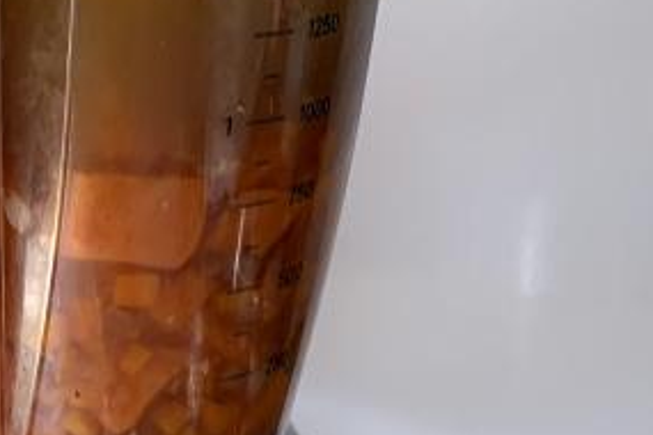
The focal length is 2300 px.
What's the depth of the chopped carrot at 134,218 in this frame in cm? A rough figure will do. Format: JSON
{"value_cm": 58}
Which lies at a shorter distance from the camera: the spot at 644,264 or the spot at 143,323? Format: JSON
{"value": "spot at 143,323"}
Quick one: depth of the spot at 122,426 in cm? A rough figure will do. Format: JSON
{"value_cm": 60}
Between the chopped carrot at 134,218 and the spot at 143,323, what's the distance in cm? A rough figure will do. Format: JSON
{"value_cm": 3}
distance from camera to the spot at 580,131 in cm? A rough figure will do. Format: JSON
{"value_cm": 82}
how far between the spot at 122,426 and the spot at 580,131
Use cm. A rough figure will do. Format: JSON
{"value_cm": 29}
